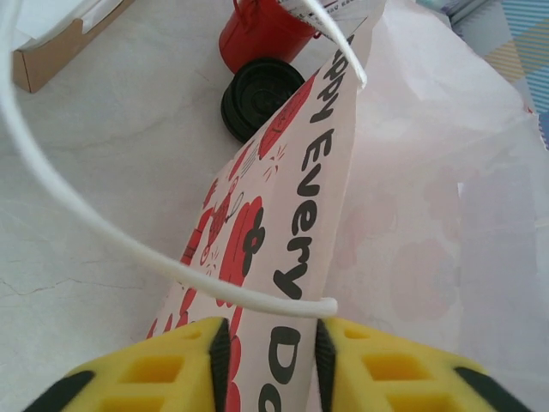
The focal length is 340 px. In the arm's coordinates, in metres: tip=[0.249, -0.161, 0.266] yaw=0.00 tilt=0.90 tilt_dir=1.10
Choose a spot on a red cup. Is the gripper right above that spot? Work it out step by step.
Red cup: pixel (260, 29)
Going straight down, the gripper lands at: (259, 333)
Offset right in the image ≈ 0.080 m
Offset up in the image ≈ 0.290 m
Image right, in the arm's axes = (cos(yaw), sin(yaw)) = (cos(0.00), sin(0.00)) = (1.000, 0.000)
Image up, in the arm's axes = (-sin(yaw), cos(yaw)) = (0.000, 1.000)
Move = offset right · image right + offset up · image up = 0.080 · (1.000, 0.000) + 0.290 · (0.000, 1.000) = (0.080, 0.290) m
Goal = tip + move = (0.249, -0.161) + (0.080, 0.290) = (0.329, 0.129) m
Distance to move = √(0.080² + 0.290²) = 0.301 m
Lined up (within 0.02 m)? 0.301 ≥ 0.02, so no
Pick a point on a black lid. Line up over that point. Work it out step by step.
Black lid: pixel (262, 86)
Going straight down, the gripper lands at: (259, 333)
Offset right in the image ≈ 0.101 m
Offset up in the image ≈ 0.250 m
Image right, in the arm's axes = (cos(yaw), sin(yaw)) = (cos(0.00), sin(0.00)) = (1.000, 0.000)
Image up, in the arm's axes = (-sin(yaw), cos(yaw)) = (0.000, 1.000)
Move = offset right · image right + offset up · image up = 0.101 · (1.000, 0.000) + 0.250 · (0.000, 1.000) = (0.101, 0.250) m
Goal = tip + move = (0.249, -0.161) + (0.101, 0.250) = (0.350, 0.089) m
Distance to move = √(0.101² + 0.250²) = 0.270 m
Lined up already (within 0.02 m)? 0.270 ≥ 0.02, so no
